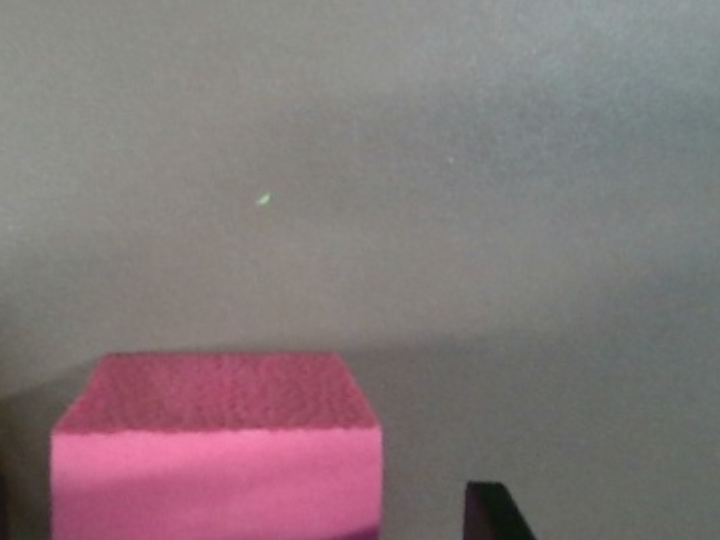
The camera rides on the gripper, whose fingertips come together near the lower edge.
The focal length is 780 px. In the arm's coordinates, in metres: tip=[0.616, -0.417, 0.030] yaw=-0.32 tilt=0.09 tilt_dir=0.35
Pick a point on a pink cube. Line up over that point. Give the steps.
Pink cube: at (215, 532)
Spot straight below the gripper: (236, 521)
Offset right in the picture ≈ -0.004 m
Offset up in the picture ≈ 0.009 m
Picture right, in the arm's axes = (cos(yaw), sin(yaw)) = (cos(-0.32), sin(-0.32)) = (0.949, -0.315)
Picture up, in the arm's axes = (-sin(yaw), cos(yaw)) = (0.315, 0.949)
Move = offset right × picture right + offset up × picture up = -0.004 × (0.949, -0.315) + 0.009 × (0.315, 0.949) = (-0.001, 0.010) m
New position = tip + move = (0.616, -0.417) + (-0.001, 0.010) = (0.615, -0.407) m
Length of the move = √((-0.001)² + 0.010²) = 0.010 m
Lined up before moving (within 0.02 m)? 0.010 < 0.02, so yes
